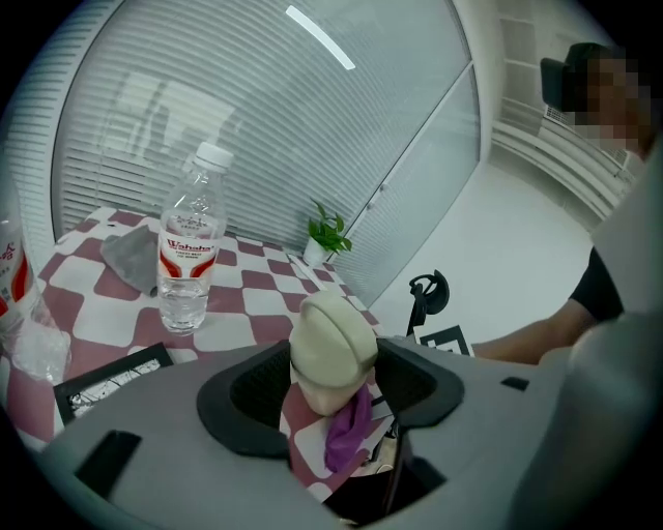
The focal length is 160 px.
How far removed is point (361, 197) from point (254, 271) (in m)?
0.559

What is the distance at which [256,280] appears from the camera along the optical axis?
1.145 feet

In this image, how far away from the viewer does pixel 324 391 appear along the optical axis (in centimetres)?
7.7

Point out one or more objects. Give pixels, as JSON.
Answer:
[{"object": "grey rag", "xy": [131, 258]}, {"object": "pink-and-white checked table", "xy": [93, 312]}]

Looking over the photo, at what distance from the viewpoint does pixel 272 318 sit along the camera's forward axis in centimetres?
28.6

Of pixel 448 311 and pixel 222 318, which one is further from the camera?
pixel 448 311

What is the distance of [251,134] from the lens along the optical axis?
31.5 centimetres

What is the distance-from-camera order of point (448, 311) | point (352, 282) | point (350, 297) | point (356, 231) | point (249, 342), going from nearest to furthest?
point (249, 342) → point (350, 297) → point (356, 231) → point (352, 282) → point (448, 311)

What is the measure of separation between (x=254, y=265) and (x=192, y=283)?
0.883 feet

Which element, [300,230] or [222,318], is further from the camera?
[300,230]

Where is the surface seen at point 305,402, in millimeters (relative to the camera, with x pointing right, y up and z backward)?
(-40, -201, -182)

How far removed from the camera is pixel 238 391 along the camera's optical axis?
0.042 m

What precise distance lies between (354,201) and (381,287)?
1.102 meters

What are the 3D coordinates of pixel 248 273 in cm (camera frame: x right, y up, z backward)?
(-20.3, -2.3, -34.9)

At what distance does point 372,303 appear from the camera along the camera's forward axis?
68.28 inches

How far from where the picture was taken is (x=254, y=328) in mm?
242

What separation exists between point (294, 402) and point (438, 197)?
4.944 ft

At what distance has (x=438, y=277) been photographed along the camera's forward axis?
2.047ft
